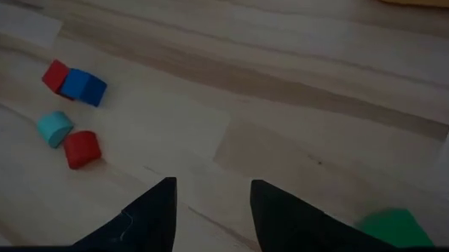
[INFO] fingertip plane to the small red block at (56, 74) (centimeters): 21.9
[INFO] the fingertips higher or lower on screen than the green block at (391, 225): higher
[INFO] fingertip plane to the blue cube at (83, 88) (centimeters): 19.7
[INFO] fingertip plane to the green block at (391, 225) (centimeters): 4.9
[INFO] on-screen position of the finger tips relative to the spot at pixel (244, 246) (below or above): above
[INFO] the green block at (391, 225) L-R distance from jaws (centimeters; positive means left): -11.6
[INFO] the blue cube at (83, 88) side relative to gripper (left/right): left
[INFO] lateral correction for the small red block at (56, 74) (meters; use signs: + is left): 0.161
